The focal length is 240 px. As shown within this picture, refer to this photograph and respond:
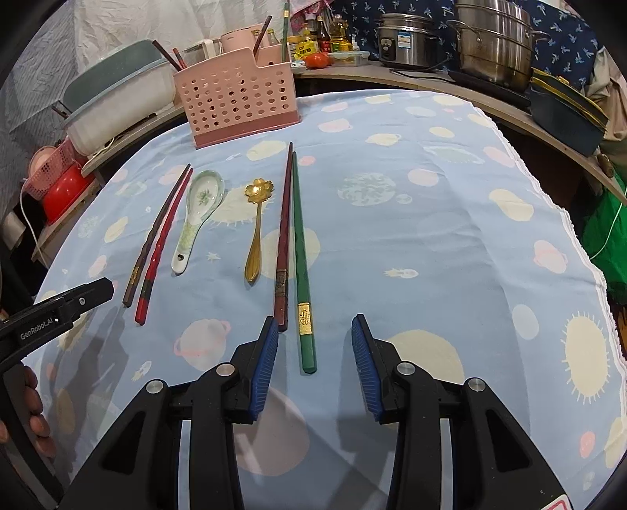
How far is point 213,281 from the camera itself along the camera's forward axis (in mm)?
166

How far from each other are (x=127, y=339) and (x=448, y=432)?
0.220 m

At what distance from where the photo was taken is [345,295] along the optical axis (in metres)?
0.143

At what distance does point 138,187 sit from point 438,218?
1.371ft

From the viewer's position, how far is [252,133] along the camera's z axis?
33.4cm

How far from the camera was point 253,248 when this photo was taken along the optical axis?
0.180m

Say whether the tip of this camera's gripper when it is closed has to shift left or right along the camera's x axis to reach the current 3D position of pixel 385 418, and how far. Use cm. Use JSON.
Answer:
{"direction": "right", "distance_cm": 2.1}

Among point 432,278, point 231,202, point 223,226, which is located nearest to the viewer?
point 432,278

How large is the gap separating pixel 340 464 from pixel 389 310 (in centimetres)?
8.6

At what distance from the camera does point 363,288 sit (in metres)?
0.144

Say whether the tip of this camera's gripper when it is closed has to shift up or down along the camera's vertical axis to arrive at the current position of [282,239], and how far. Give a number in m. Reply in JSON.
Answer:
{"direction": "up", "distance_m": 0.055}

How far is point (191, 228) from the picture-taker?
0.204 m

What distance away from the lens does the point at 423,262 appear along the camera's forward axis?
0.146 metres

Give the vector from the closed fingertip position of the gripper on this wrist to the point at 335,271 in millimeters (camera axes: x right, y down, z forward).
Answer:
(12, -32, 27)

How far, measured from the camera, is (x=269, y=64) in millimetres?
300

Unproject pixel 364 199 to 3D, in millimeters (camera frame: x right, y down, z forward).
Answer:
(41, -55, 197)

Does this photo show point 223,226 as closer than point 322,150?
Yes

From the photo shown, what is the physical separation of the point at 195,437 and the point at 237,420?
0.019 metres

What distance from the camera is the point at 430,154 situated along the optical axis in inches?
8.83

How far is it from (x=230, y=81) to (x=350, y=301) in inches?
13.91

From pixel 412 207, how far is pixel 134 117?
824 mm

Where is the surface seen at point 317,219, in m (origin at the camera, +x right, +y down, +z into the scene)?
(0.002, -0.036, 0.191)

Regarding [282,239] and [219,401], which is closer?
[219,401]

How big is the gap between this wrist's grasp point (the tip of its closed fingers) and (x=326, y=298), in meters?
0.023

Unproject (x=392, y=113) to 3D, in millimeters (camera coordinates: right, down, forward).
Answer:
(117, -228, 304)

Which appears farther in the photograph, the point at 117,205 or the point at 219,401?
the point at 117,205

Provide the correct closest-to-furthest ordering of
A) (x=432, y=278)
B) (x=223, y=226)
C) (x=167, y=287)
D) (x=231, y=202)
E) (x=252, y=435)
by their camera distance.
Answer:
(x=252, y=435) → (x=432, y=278) → (x=167, y=287) → (x=223, y=226) → (x=231, y=202)
